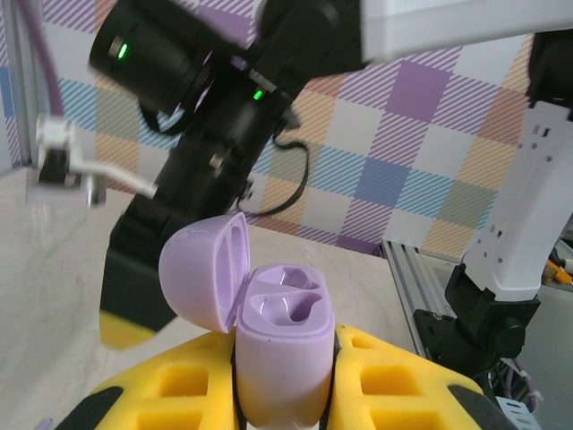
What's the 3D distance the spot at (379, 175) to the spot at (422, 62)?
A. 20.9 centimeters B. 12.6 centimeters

A

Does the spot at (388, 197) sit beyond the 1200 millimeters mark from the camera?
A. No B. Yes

A

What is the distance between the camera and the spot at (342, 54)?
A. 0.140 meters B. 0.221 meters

B

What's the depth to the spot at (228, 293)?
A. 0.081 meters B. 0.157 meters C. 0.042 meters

A

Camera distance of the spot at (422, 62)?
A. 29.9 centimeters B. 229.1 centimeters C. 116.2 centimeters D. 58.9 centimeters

D

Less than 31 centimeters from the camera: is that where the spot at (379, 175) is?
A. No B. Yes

A

